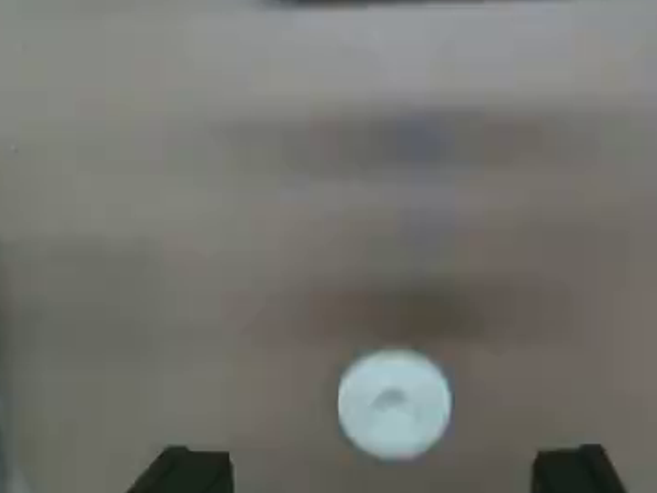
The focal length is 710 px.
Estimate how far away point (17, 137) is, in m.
0.347
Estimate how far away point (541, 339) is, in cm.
37.5
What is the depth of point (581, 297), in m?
0.369
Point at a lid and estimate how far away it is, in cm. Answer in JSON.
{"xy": [392, 401], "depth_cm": 37.7}
